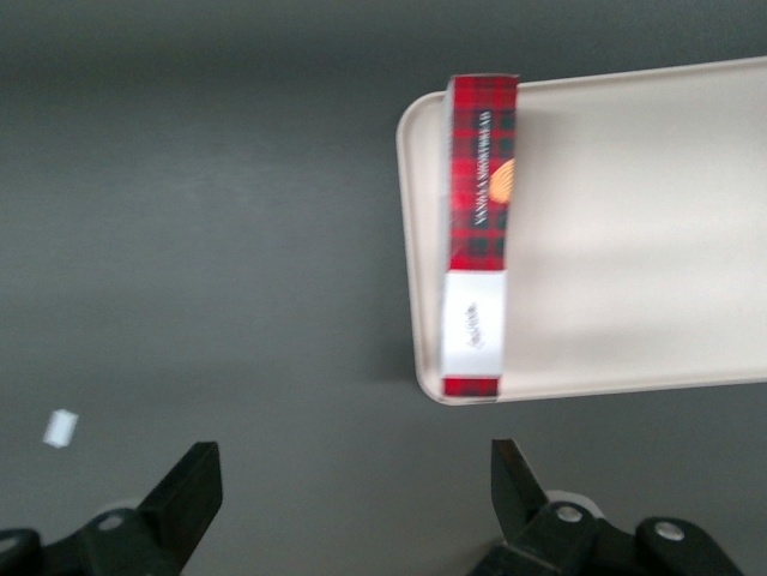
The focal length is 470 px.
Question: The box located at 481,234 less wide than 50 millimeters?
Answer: Yep

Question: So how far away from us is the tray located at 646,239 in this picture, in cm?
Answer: Roughly 39.7 centimeters

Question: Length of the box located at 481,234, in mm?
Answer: Roughly 224 millimeters

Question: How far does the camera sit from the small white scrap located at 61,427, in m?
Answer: Roughly 0.455 meters

